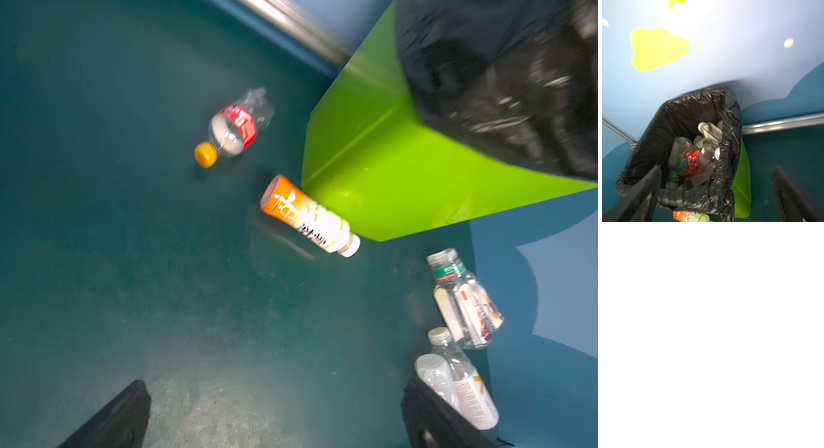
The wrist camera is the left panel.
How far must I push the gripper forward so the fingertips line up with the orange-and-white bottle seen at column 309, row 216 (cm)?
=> 30.9 cm forward.
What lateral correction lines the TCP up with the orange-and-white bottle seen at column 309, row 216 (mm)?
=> That's 56 mm right.
